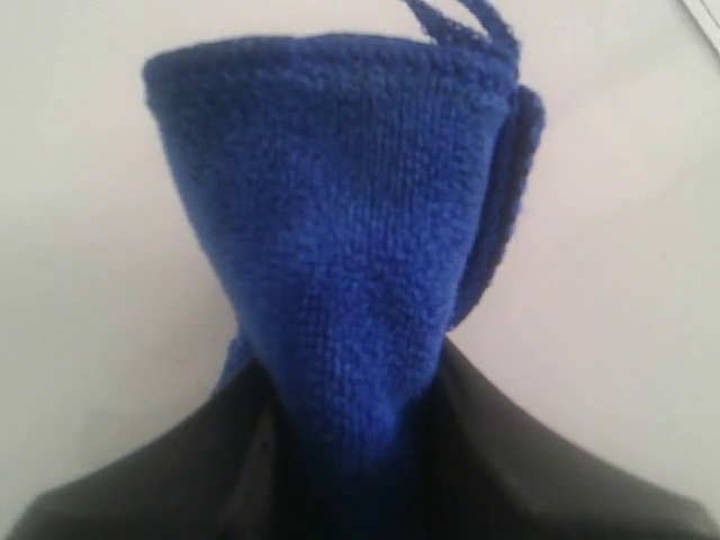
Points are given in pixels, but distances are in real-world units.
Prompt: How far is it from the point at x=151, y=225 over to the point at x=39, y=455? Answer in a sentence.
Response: The Euclidean distance from the point at x=151, y=225 to the point at x=39, y=455 measures 6 cm.

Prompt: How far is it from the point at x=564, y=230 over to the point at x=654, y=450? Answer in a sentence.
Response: The Euclidean distance from the point at x=564, y=230 to the point at x=654, y=450 measures 6 cm.

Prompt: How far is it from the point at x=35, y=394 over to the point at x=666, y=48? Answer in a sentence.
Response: The Euclidean distance from the point at x=35, y=394 to the point at x=666, y=48 measures 20 cm.

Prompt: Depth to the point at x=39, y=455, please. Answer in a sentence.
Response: The range from the camera to the point at x=39, y=455 is 14 cm.

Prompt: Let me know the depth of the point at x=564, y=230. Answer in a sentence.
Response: The range from the camera to the point at x=564, y=230 is 16 cm.

